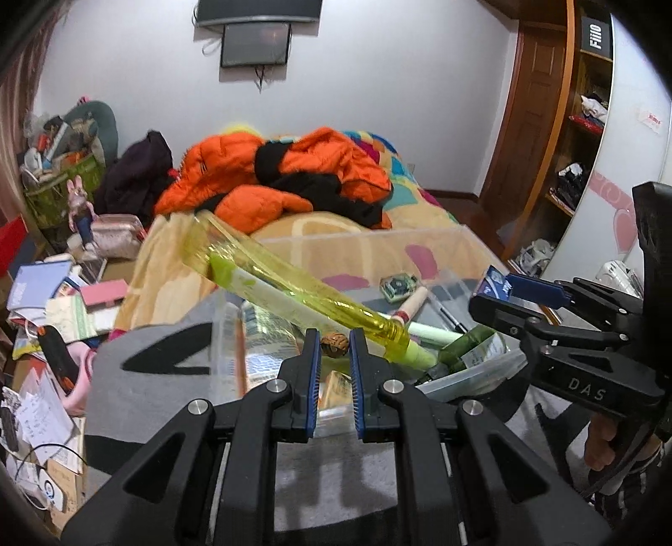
Quick one: pixel (379, 94) or the long yellow bottle near (293, 294), which is farther out from the camera?
A) pixel (379, 94)
B) the long yellow bottle near (293, 294)
=> A
Depth to pixel (536, 336), please.
A) 4.8 cm
B) 9.8 cm
=> B
Which has the larger distance to the camera, pixel (537, 195) or pixel (254, 169)?
A) pixel (254, 169)
B) pixel (537, 195)
=> B
Is it the case that pixel (272, 412) is closer to the camera than pixel (268, 82)?
A) Yes
B) No
=> A
What's the distance from my viewpoint to pixel (442, 231)?
A) 16.8 cm
B) 26.1 cm
C) 10.9 cm
D) 7.0 cm
=> B
Pixel (254, 169) is how far from the long yellow bottle near (293, 294)?
A) 56.1 cm
B) 88.3 cm
=> A
If you stretched a string from pixel (536, 336) straight to pixel (442, 231), how long would it be?
A) 28.9 cm
B) 46.5 cm
C) 74.8 cm
D) 18.0 cm
=> D
Calculate the distance from pixel (537, 195) to pixel (268, 82).
A) 169.4 cm
B) 90.0 cm
=> A
